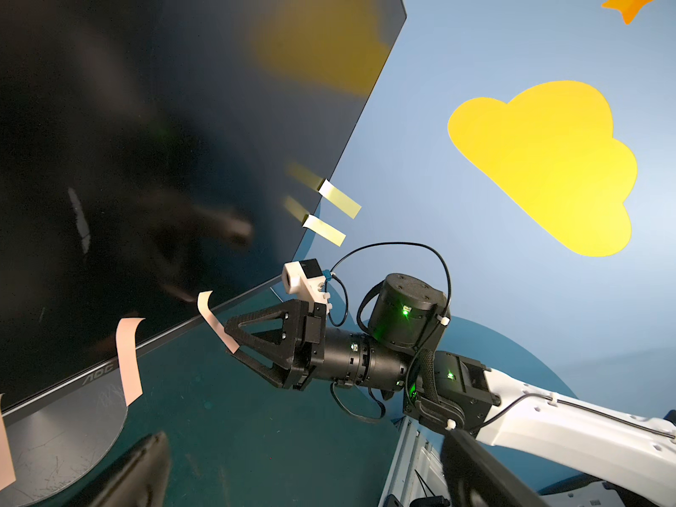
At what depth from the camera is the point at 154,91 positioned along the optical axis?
0.445ft

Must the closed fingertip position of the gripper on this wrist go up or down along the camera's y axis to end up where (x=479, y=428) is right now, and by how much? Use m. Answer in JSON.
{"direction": "down", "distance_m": 0.095}

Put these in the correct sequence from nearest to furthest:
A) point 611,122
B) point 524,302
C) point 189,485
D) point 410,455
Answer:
point 189,485, point 611,122, point 524,302, point 410,455

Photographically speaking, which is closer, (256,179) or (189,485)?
(256,179)

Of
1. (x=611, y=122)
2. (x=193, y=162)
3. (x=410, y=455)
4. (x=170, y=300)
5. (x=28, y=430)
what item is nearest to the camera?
(x=193, y=162)

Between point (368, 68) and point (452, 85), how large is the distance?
33.3 centimetres

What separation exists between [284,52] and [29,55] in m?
0.14

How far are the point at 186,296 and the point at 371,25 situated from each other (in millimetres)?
289

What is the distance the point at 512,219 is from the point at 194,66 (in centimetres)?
58.9

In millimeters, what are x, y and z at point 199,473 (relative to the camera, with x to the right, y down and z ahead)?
(-192, 285, 354)

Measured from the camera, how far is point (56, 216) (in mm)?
124

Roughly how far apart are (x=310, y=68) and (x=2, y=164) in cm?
19.8

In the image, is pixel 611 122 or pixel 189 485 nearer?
pixel 189 485

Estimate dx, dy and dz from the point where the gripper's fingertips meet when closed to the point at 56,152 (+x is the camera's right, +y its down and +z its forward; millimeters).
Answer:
(-111, -99, 22)

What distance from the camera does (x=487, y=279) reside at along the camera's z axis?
0.61m

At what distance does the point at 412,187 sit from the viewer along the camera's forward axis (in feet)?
2.09

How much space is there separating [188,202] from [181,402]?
34.9 centimetres

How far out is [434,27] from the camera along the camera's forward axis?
57.1cm

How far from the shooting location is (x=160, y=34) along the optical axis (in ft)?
0.41

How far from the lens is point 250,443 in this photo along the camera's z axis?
43.0cm

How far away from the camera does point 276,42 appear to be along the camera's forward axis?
187mm

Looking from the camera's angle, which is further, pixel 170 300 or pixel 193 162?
pixel 170 300

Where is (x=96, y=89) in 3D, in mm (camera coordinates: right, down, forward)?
(-103, -65, 115)

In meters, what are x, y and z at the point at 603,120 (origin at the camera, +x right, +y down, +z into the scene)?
(0.411, -0.193, 0.514)

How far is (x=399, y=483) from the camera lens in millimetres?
570

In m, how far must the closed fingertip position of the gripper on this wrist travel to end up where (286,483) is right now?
0.45

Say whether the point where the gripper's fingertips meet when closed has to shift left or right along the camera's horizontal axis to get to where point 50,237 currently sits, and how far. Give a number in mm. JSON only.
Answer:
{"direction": "left", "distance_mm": 132}
